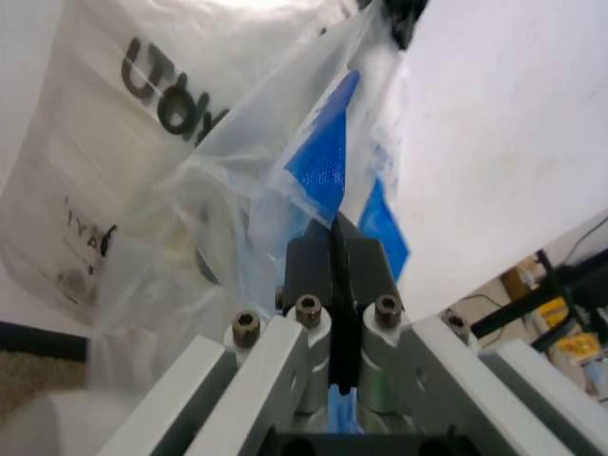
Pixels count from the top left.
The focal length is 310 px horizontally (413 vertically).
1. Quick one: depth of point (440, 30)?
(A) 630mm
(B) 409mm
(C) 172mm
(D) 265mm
D
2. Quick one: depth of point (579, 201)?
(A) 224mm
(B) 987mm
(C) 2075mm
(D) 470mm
D
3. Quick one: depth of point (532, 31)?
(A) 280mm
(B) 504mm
A
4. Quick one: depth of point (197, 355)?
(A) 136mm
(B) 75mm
B
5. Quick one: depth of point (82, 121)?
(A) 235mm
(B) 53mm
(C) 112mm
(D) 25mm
A
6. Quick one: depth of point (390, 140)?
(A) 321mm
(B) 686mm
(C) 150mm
A
